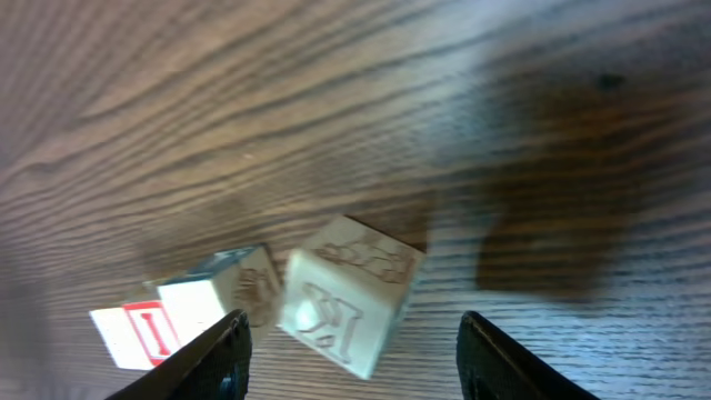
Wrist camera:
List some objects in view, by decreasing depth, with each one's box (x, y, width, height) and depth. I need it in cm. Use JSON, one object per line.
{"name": "wooden block", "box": [90, 284, 90, 86], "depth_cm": 14.7}
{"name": "wooden block", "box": [158, 246, 124, 100], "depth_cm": 12.8}
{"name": "wooden block", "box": [280, 217, 144, 162], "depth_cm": 9.3}

